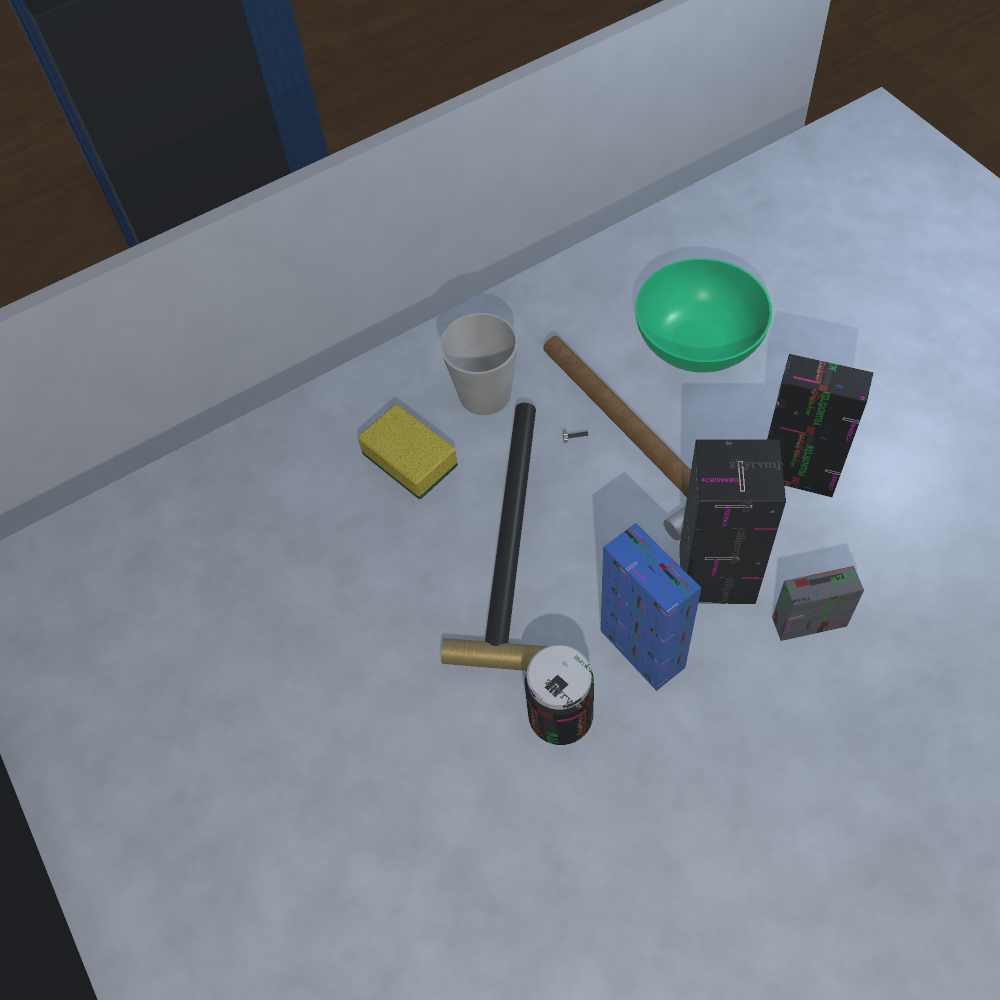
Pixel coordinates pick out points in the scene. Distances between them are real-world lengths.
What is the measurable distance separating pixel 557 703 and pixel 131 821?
0.449m

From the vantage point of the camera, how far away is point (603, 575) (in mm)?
1090

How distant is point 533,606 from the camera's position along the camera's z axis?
4.010 ft

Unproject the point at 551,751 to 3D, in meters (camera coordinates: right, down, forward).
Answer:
(0.052, 0.254, 1.137)

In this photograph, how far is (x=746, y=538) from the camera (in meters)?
1.087

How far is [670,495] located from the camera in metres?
1.285

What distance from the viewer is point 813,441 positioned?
3.923 ft

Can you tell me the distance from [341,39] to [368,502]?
6.571ft

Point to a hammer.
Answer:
(625,423)

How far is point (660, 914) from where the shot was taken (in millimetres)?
1049

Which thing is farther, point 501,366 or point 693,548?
point 501,366

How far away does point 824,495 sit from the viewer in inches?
50.03

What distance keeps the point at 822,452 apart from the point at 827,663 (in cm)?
22.4

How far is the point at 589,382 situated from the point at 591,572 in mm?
244

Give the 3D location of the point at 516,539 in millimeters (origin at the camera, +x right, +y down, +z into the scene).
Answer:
(18, 44, 1242)

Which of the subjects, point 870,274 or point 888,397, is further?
point 870,274

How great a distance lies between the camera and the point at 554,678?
3.475ft

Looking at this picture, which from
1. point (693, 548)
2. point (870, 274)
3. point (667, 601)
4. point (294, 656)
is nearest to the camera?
point (667, 601)
